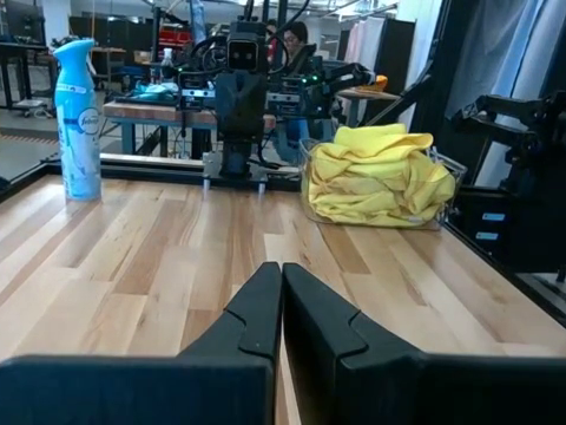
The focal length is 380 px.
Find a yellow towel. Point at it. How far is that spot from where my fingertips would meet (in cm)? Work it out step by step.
Where the fingertips would meet: pixel (284, 282), depth ≈ 11.0 cm
Yellow towel: pixel (379, 184), depth ≈ 59.8 cm
Forward = object depth − fingertip depth = 59.8 − 11.0 = 48.8 cm
Right of the fingertips ≈ 19.4 cm
Down from the fingertips ≈ -6.8 cm
Distance = √(forward² + right² + down²) = √(48.8² + 19.4² + (-6.8)²) = 53.0 cm
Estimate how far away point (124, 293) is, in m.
0.40
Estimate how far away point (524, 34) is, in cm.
213.7
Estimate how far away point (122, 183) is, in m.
0.72
